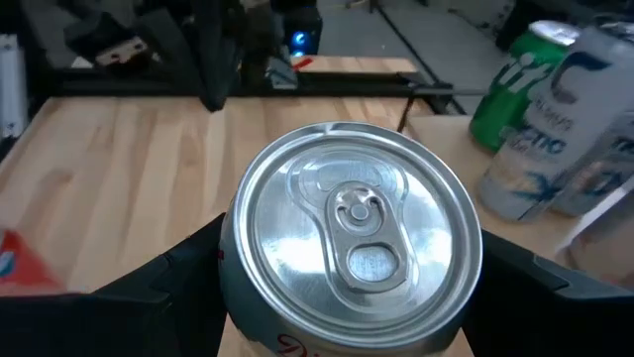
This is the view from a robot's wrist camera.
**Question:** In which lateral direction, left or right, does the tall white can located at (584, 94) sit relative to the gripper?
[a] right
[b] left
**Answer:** a

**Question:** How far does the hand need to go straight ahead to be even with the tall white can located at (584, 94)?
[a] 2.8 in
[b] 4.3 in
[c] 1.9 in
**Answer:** b

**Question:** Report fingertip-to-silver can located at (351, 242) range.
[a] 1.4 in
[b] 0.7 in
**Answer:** a

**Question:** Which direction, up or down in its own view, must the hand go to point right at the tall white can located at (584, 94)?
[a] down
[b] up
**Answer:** b

